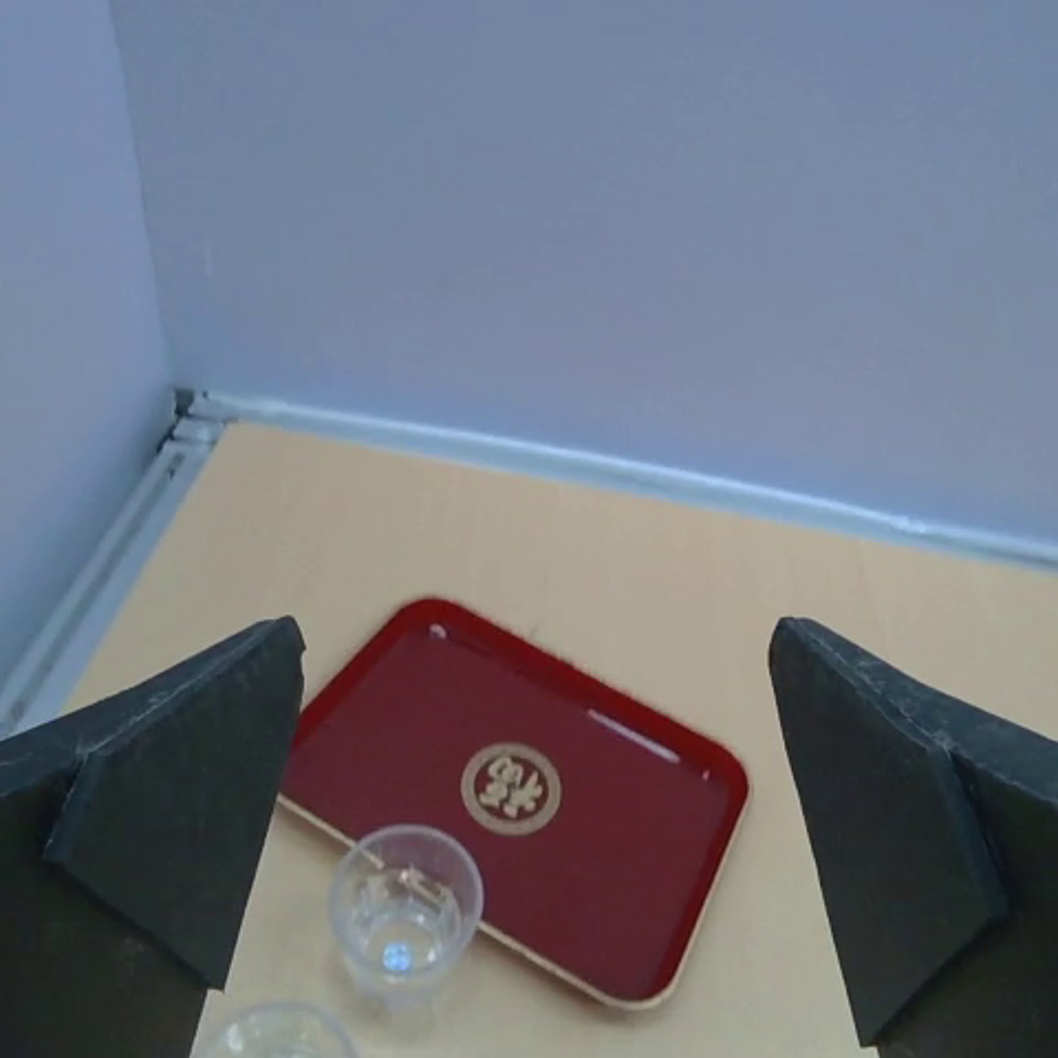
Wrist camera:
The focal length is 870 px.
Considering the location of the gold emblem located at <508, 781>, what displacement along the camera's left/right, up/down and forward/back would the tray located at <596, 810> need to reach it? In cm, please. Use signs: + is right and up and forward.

-5, +2, +0

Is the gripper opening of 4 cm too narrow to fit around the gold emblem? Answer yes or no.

yes

